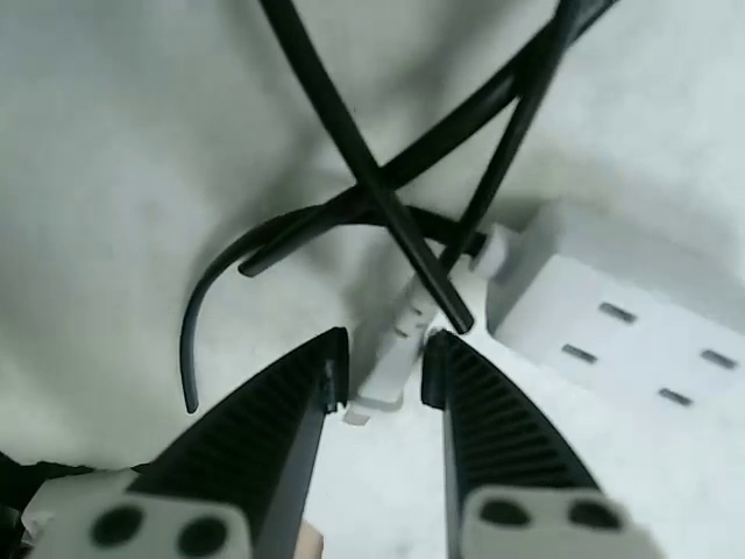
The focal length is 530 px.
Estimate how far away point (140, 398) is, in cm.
17.2
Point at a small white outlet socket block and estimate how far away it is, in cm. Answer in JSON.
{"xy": [607, 303], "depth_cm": 9.9}
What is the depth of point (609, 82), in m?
0.09
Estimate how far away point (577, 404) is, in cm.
14.2
